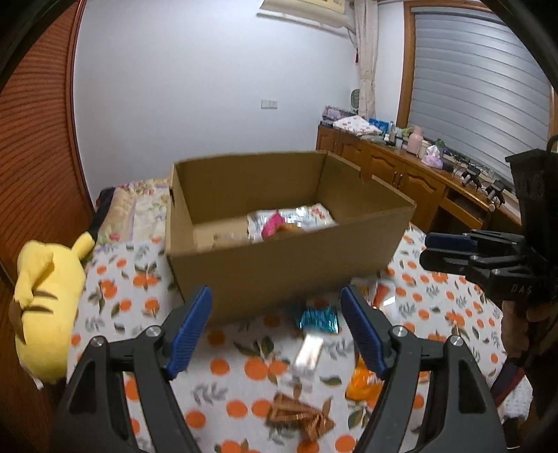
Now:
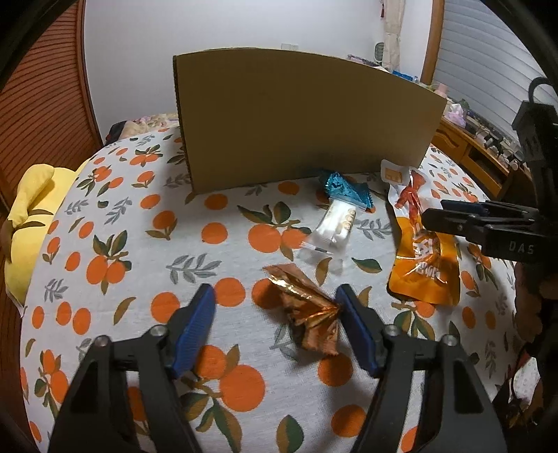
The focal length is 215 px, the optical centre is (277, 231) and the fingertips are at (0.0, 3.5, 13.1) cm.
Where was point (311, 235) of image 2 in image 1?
[290, 366]
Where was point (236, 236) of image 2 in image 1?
[236, 368]
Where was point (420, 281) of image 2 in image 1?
[371, 388]
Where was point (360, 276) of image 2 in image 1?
[325, 390]
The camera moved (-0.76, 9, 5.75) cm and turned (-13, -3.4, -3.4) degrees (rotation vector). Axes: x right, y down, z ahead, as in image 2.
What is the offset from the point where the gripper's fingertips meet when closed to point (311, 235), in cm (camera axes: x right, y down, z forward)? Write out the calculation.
In image 1: (290, 366)
Lens distortion: too large to triangulate
Depth ≈ 15.1 cm
Right of the camera = (x - centre x) · depth / focal length = (311 - 277) · 15.1 / 215 = 2.4 cm
Down from the camera = (y - centre y) · depth / focal length = (235 - 231) · 15.1 / 215 = 0.3 cm
From the fingertips = (right, down, depth) - fingertips = (2.4, 0.3, 15.1) - (0.0, 3.5, 13.1) = (2.4, -3.2, 2.0) cm
Would the fingertips close on that exact spot? no
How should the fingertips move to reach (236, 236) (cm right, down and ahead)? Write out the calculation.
In image 1: (236, 368)
Lens distortion: too large to triangulate
Depth ≈ 15.6 cm
Right of the camera = (x - centre x) · depth / focal length = (236 - 277) · 15.6 / 215 = -3.0 cm
Down from the camera = (y - centre y) · depth / focal length = (236 - 231) · 15.6 / 215 = 0.4 cm
From the fingertips = (right, down, depth) - fingertips = (-3.0, 0.4, 15.6) - (0.0, 3.5, 13.1) = (-3.0, -3.1, 2.5) cm
Would the fingertips close on that exact spot? no
